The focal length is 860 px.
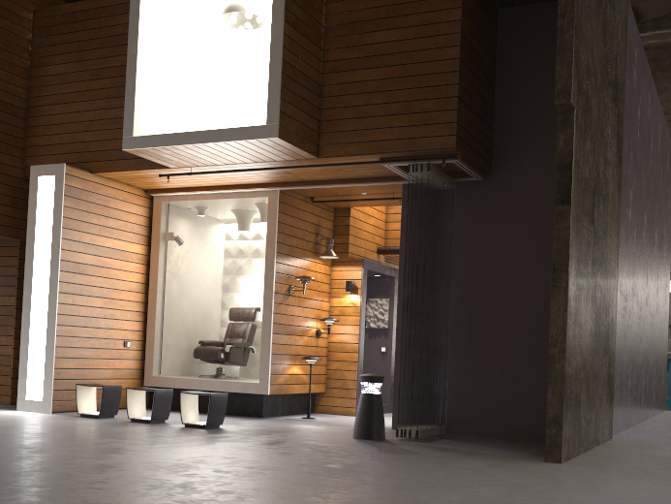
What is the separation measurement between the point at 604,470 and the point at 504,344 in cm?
285

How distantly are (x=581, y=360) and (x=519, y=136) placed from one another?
9.85 feet

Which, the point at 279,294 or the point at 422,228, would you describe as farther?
the point at 279,294

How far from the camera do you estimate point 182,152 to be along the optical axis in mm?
9733

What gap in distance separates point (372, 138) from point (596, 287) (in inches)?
114

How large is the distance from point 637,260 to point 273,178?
594cm

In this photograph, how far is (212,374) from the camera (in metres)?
13.2

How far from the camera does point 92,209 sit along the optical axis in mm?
11100

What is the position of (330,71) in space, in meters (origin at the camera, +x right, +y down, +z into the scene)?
(-0.06, -2.00, 9.79)

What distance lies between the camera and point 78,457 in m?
6.39

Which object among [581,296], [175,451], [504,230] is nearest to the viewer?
[175,451]

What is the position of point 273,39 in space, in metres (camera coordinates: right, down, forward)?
(-0.64, -2.17, 9.05)

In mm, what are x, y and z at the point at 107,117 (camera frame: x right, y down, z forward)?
(-2906, -1703, 11094)

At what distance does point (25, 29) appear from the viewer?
38.5 feet

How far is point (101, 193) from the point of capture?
1126 centimetres

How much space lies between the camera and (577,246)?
817 centimetres

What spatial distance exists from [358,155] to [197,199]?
3.22 metres

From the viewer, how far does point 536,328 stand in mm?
9828

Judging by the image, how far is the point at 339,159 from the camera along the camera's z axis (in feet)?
31.9

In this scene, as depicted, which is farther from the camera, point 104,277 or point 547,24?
point 104,277

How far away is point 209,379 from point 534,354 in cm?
442

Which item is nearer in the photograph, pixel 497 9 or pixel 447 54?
pixel 447 54

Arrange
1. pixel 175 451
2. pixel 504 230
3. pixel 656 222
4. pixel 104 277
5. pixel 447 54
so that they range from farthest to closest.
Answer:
pixel 656 222
pixel 104 277
pixel 504 230
pixel 447 54
pixel 175 451
